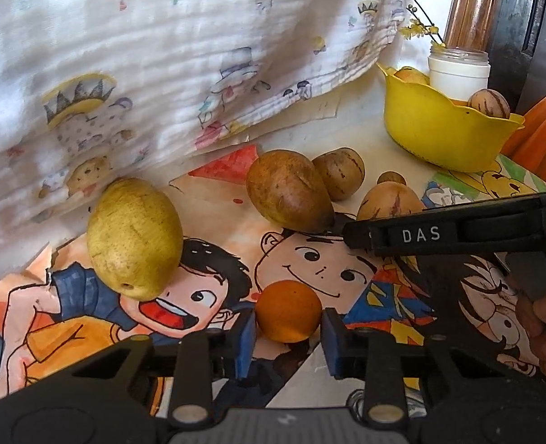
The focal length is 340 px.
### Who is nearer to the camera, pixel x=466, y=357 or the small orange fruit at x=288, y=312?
pixel x=466, y=357

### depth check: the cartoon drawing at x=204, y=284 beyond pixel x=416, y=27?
No

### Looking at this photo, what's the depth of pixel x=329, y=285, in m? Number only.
0.204

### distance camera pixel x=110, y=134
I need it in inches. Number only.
5.9

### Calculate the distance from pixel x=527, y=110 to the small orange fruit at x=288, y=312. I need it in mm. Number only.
776

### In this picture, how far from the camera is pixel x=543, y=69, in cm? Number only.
50.5

